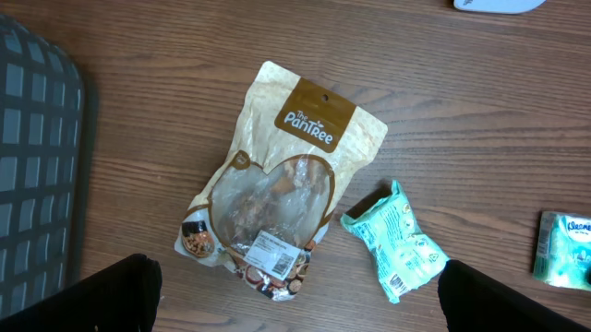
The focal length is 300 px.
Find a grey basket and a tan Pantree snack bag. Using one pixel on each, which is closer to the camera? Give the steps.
Grey basket: at (42, 87), depth ≈ 24.9 cm
Tan Pantree snack bag: at (308, 137), depth ≈ 30.5 cm
Comparison: 24.9 < 30.5
Answer: grey basket
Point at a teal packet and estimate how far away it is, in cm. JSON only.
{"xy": [411, 258], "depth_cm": 31.1}
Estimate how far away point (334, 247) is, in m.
0.340
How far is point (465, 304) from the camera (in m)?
0.082
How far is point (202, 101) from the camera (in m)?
0.341
